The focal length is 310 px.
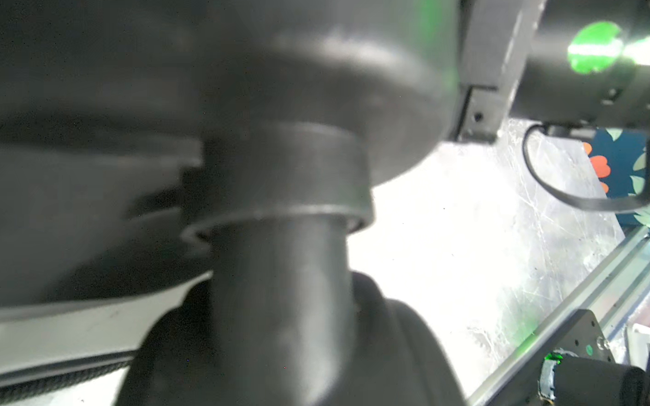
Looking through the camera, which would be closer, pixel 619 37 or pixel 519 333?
pixel 619 37

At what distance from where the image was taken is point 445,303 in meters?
0.303

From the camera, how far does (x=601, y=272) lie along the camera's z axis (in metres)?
0.433

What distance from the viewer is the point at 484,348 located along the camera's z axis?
1.033 feet

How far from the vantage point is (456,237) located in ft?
1.077

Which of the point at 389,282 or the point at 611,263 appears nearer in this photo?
the point at 389,282

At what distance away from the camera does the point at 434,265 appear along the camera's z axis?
0.307 m

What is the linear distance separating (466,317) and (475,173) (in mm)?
147

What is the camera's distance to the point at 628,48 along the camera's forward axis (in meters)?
0.115

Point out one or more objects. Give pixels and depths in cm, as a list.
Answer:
- black caster wheel [283, 389]: 4.8 cm

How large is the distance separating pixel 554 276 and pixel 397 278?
229mm

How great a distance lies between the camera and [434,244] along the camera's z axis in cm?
31.2

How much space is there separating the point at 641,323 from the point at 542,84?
1.549 ft

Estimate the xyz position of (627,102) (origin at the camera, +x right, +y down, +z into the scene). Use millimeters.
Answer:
(110, -34, 127)

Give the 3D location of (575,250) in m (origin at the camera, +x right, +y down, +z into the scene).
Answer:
(0.308, 0.057, 0.417)

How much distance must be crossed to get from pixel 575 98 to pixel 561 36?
0.95 inches

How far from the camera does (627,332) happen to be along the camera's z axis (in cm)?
41.3

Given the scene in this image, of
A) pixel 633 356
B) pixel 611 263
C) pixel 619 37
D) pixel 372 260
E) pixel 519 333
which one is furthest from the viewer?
pixel 611 263
